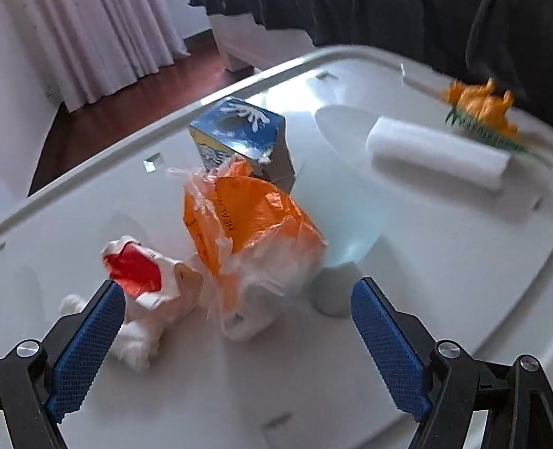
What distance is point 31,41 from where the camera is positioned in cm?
126.2

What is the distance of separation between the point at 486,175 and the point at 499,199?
0.03 m

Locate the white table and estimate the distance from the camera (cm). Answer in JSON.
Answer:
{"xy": [343, 384], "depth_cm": 15.1}

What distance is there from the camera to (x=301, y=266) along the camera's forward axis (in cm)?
13.2

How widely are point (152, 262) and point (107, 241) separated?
0.356 ft

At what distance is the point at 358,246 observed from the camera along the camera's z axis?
0.21 metres

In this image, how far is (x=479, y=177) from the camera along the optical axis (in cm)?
19.5

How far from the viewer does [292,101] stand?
349mm

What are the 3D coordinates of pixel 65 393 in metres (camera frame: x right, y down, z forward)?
(-0.049, 0.043, 0.058)

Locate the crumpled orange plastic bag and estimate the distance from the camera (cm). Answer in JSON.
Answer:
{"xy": [253, 227], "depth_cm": 13.6}

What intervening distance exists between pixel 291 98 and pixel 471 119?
20.6cm

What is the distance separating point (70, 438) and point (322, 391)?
162mm

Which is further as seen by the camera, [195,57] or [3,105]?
[195,57]

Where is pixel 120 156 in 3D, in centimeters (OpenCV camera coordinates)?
(-18.8, -8.1, 35.4)

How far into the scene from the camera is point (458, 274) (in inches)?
6.90

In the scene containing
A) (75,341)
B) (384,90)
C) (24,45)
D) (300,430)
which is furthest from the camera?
(24,45)

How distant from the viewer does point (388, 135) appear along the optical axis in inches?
9.57

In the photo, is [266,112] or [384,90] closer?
[266,112]

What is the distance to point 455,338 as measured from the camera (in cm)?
15.1
